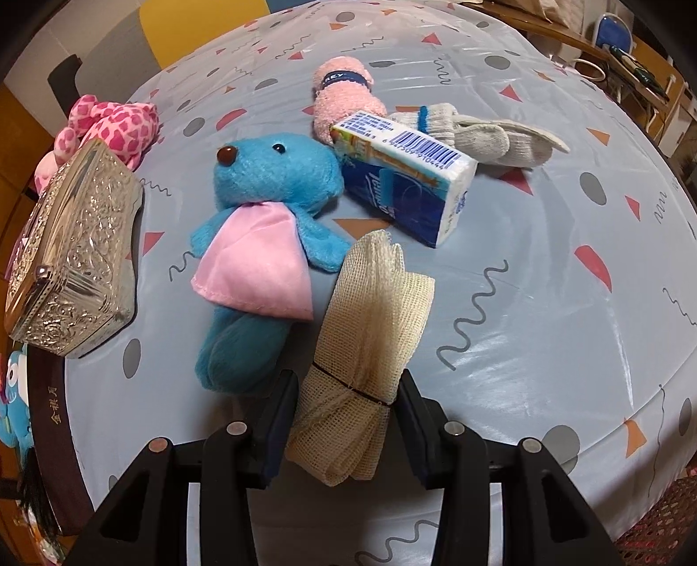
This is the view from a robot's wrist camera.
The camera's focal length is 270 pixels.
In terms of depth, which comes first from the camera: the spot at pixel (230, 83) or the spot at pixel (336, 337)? the spot at pixel (336, 337)
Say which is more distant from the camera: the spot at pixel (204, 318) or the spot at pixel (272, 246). the spot at pixel (204, 318)
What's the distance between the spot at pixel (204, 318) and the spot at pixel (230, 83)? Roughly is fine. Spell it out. thirty-six centimetres
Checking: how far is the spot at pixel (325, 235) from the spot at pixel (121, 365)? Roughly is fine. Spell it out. nineteen centimetres
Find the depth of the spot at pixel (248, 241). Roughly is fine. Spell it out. twelve centimetres
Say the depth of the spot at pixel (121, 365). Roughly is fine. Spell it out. fifteen centimetres
